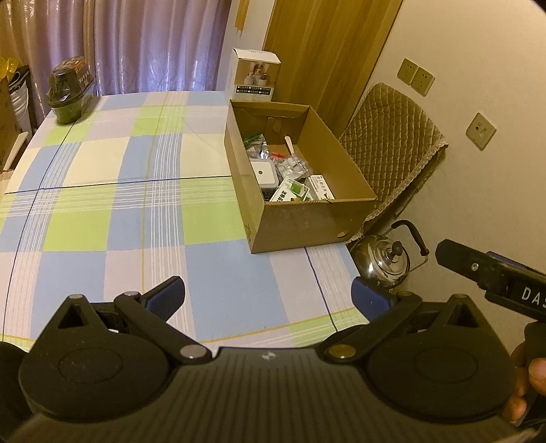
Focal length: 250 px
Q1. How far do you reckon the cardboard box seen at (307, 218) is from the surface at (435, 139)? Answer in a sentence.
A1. The distance separating the cardboard box seen at (307, 218) and the surface at (435, 139) is roughly 58.5 centimeters.

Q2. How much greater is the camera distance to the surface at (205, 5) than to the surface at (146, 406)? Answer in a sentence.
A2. Compared with the surface at (146, 406), the surface at (205, 5) is farther from the lens by 106.3 centimeters.

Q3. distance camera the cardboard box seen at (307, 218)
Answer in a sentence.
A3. The distance between the lens and the cardboard box seen at (307, 218) is 40.8 centimeters.

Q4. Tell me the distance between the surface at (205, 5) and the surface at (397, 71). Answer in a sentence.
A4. The Euclidean distance from the surface at (205, 5) to the surface at (397, 71) measures 117.3 centimeters.

